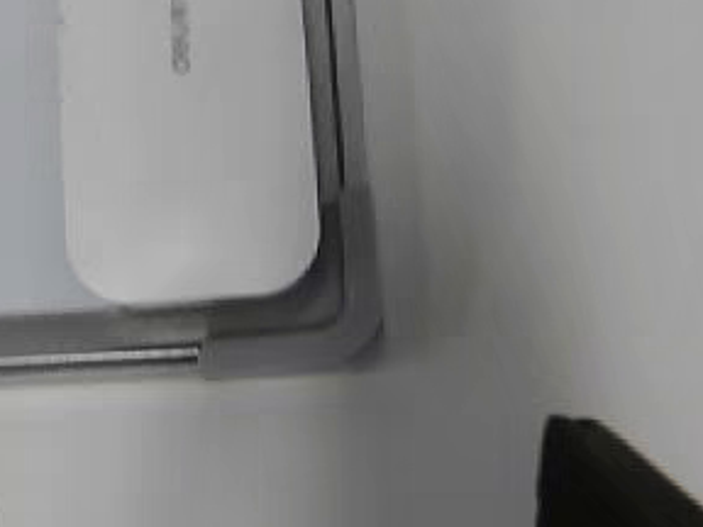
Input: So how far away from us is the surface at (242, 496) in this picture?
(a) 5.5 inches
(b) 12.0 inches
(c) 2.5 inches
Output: (b)
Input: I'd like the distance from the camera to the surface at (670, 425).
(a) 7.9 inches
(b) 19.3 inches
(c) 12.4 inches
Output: (c)
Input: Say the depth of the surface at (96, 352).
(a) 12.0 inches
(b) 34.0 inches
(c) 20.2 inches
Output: (a)
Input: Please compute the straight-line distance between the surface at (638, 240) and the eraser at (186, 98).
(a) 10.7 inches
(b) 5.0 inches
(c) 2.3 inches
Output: (b)
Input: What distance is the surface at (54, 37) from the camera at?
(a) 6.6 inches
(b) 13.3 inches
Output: (b)
